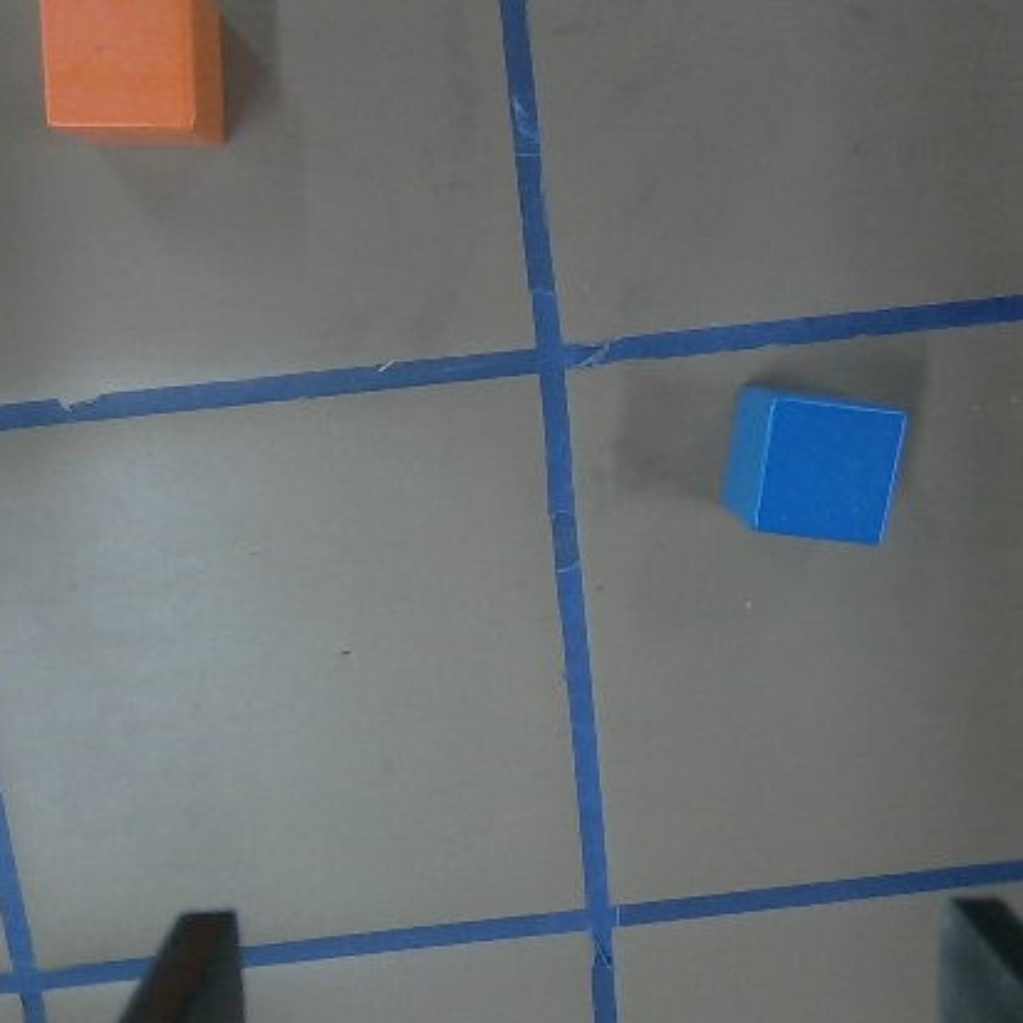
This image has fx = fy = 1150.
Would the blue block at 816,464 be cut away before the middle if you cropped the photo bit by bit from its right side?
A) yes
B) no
A
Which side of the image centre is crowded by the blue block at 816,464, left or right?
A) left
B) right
B
